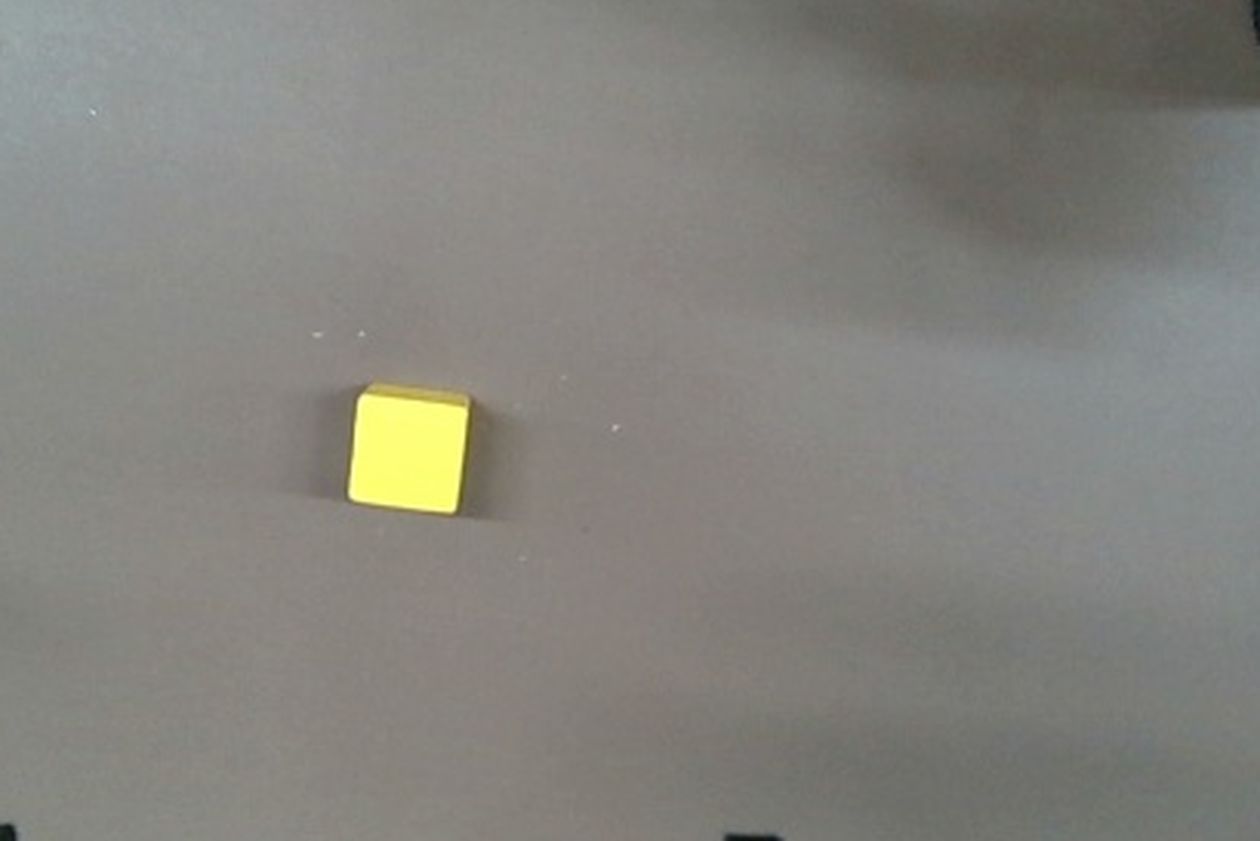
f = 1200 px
Find the true width of the yellow block. (Unit: cm)
Answer:
roughly 4.9 cm
